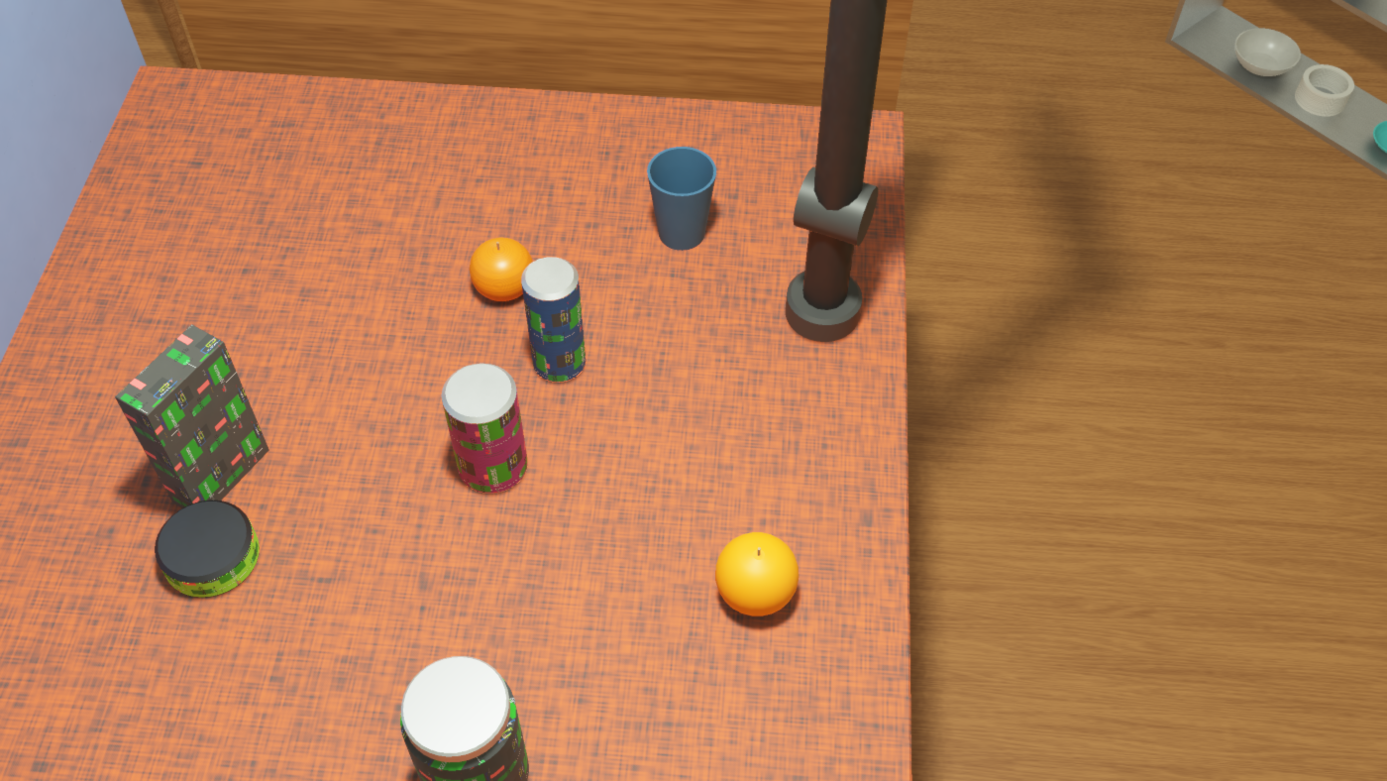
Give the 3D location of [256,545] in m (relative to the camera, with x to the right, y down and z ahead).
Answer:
(-0.394, 0.140, 1.266)

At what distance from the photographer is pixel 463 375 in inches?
49.16

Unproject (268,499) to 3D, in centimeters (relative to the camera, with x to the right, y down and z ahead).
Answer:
(-39.7, 10.1, 131.4)

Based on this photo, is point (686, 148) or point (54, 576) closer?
point (54, 576)

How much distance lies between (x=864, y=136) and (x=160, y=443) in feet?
2.168

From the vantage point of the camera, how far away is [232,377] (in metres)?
1.243

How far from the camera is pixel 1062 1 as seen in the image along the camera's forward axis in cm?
297.9

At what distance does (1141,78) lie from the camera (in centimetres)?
283.6

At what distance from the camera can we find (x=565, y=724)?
1.184 meters

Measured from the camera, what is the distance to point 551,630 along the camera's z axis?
1.235m

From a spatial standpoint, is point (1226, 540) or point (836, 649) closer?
point (836, 649)

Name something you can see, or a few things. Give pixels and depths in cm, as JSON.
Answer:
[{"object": "cup", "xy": [687, 209], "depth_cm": 144.1}]

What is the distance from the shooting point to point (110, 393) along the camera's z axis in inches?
54.51

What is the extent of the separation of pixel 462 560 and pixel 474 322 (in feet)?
0.914

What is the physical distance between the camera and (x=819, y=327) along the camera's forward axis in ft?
4.617

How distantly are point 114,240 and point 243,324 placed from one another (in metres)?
0.197

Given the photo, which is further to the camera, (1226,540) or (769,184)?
(1226,540)

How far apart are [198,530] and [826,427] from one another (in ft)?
1.931
